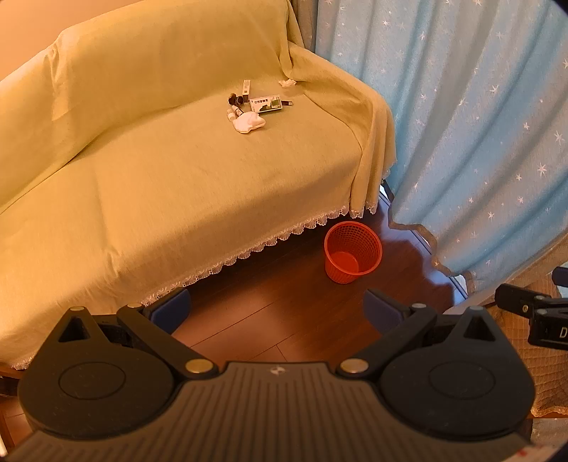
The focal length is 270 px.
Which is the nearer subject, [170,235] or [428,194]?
[170,235]

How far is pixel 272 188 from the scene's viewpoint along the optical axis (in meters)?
0.753

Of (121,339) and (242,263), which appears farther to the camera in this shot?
(242,263)

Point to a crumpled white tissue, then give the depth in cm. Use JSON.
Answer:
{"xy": [249, 121], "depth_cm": 81.9}

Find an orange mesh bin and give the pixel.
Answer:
(352, 251)

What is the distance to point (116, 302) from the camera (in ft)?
2.258

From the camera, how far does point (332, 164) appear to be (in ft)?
2.644

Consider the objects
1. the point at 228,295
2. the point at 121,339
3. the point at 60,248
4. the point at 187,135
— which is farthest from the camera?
the point at 228,295

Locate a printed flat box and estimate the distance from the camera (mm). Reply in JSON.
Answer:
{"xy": [266, 104], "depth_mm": 874}

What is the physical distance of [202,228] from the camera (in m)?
0.704

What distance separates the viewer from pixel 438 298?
1.015 metres

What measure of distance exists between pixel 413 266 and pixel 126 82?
139.1 centimetres

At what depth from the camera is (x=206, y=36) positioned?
739 millimetres

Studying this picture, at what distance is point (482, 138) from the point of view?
0.591 meters

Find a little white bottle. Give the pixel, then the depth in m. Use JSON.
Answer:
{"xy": [233, 113], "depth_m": 0.868}

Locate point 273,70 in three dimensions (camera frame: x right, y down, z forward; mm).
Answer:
(-35, -707, 1012)

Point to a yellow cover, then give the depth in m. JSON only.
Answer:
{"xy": [177, 177], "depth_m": 0.736}

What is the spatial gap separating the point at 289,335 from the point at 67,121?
3.752 ft

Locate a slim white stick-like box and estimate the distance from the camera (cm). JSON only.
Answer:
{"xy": [245, 87], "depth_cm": 93.6}

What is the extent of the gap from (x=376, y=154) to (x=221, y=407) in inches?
36.09

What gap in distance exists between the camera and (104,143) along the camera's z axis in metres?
0.827

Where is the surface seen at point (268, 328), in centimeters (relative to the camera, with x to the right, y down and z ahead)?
(-4.8, 35.6, 92.3)

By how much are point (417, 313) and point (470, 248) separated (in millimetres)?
994
